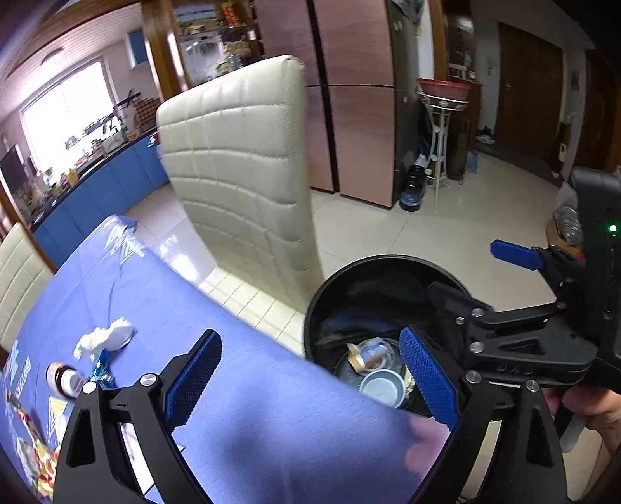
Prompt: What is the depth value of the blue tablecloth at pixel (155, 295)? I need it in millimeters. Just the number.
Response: 243

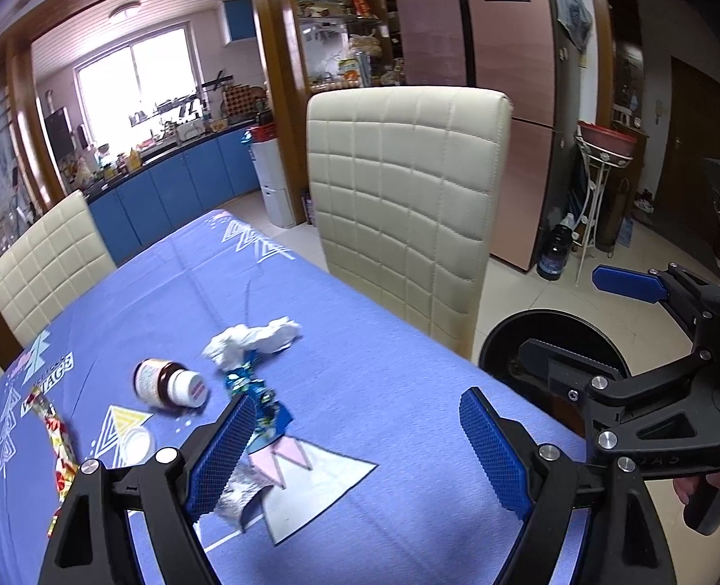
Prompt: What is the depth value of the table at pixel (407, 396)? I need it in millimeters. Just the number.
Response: 222

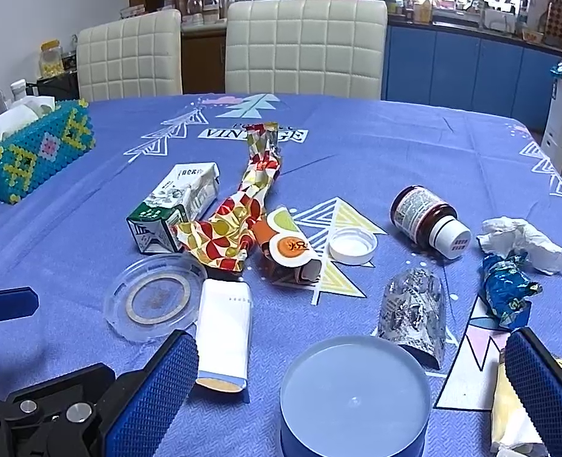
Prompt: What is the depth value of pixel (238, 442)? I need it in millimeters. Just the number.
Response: 189

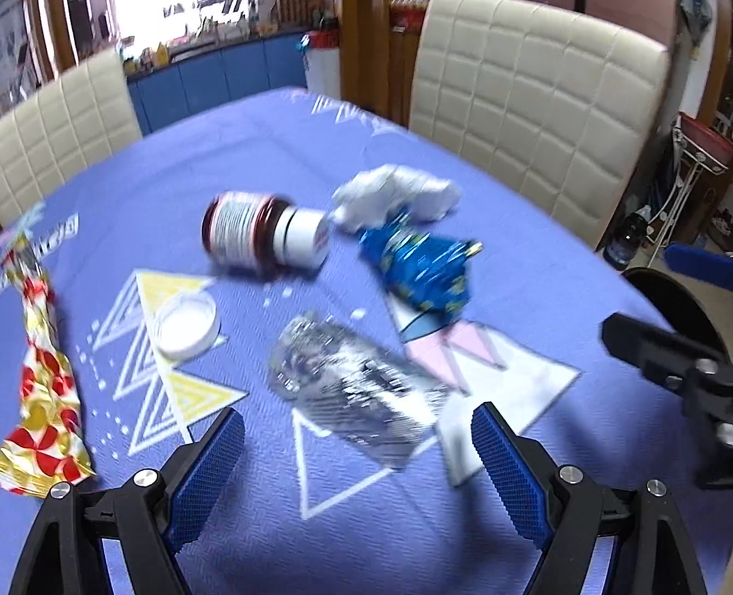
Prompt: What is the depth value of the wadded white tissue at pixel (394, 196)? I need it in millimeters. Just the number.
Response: 194

